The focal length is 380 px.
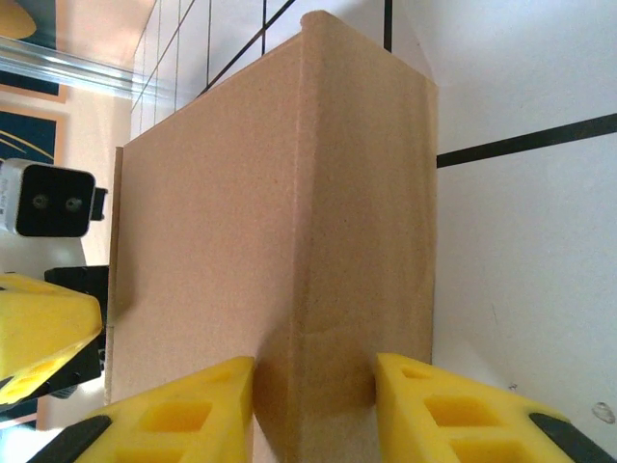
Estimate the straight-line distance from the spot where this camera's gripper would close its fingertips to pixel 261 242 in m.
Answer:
0.035

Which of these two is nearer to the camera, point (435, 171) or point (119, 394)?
point (435, 171)

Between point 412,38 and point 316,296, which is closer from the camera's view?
point 316,296

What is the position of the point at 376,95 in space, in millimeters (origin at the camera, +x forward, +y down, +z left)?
(96, -36, -17)

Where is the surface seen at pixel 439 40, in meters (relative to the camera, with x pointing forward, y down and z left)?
(0.115, -0.059, -0.040)

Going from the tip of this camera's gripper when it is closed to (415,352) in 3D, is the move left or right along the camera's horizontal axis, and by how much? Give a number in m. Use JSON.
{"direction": "right", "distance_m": 0.028}

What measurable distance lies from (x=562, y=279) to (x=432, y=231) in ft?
0.119

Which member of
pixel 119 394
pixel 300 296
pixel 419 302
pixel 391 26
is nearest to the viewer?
pixel 300 296

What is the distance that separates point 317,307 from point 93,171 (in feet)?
2.458

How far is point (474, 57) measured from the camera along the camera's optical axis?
0.105 m

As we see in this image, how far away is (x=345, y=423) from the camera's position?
0.284 feet

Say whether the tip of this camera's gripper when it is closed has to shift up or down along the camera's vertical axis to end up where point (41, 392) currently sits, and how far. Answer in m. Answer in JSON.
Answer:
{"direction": "down", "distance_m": 0.048}

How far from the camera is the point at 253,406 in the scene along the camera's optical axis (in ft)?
0.297

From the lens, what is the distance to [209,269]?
4.46 inches

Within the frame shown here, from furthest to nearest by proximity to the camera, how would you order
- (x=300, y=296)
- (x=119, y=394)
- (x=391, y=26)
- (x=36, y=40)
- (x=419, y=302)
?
(x=36, y=40)
(x=119, y=394)
(x=391, y=26)
(x=419, y=302)
(x=300, y=296)

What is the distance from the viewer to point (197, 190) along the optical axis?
4.84 inches

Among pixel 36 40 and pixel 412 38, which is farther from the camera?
pixel 36 40

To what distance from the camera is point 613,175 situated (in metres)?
0.077

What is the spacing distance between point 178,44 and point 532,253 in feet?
1.327

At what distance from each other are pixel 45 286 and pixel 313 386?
0.139m

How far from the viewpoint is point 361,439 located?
9.0 centimetres

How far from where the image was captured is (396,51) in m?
0.130

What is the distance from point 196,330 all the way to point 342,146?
7.2cm

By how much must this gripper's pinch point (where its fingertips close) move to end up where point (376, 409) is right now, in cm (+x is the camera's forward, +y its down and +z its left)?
(0.1, 0.9, -1.5)

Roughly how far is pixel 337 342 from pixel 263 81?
0.067 metres

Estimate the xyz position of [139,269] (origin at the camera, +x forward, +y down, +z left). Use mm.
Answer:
(163, 15, 72)

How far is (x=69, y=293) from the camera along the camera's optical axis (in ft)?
0.517
